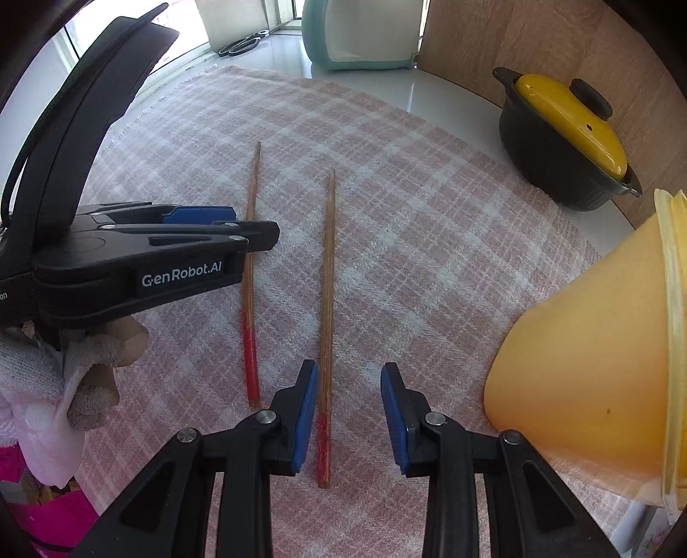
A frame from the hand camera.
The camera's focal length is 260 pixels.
**Question:** Say which is nearer to the lens: point (291, 175) or point (213, 391).
1. point (213, 391)
2. point (291, 175)
**Answer:** 1. point (213, 391)

**Question:** what is distance of point (363, 371) to the camera
1. 91 mm
2. 150 mm
3. 246 mm
4. 56 mm
**Answer:** 2. 150 mm

**Question:** What's the distance to point (307, 206) from the camera position?
1. 57 mm
2. 185 mm
3. 103 mm
4. 32 mm
**Answer:** 2. 185 mm

**Question:** How far does the camera sit from point (512, 219)?
1. 87 mm
2. 182 mm
**Answer:** 2. 182 mm

**Question:** What's the camera depth reading for point (528, 337)?
1. 204 mm
2. 118 mm
**Answer:** 2. 118 mm

**Question:** What's the z-distance of point (322, 373) from the camera?
1. 242 mm
2. 148 mm
3. 90 mm
**Answer:** 2. 148 mm

